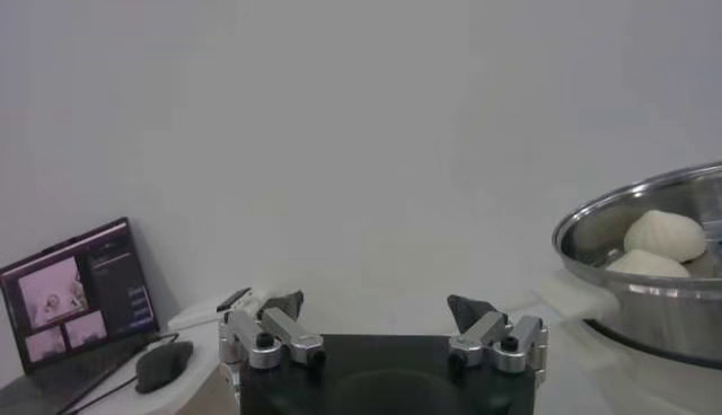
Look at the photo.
Euclidean distance pixel (135, 81) to pixel (275, 152) (centimeters) = 32.3
pixel (152, 112) z-depth (centimeters) = 74.8
estimated 3D distance, pixel (129, 244) to pixel (152, 112) (centimeters) = 27.9
pixel (36, 266) depth (from camera) (centimeters) = 81.0
